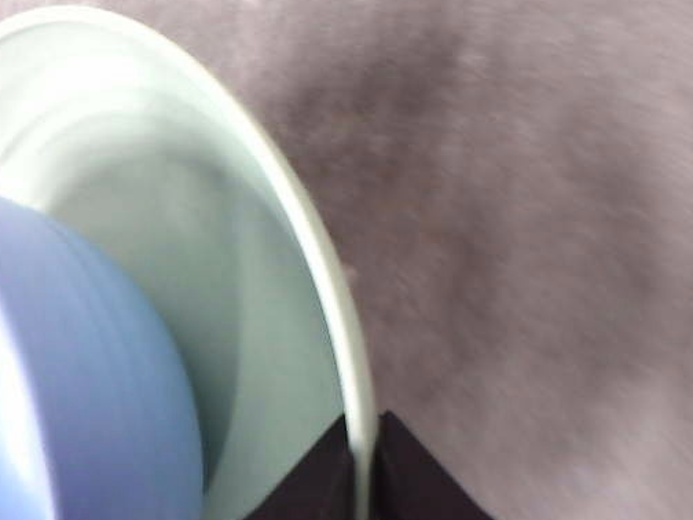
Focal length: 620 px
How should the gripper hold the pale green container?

Grip its thin rim gently and keep it level so that nothing inside falls out.

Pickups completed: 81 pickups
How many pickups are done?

81 pickups have been completed.

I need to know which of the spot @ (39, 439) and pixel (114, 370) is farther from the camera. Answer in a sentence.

The more distant is pixel (114, 370).

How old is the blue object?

Can't tell from the photo.

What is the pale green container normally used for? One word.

Holding

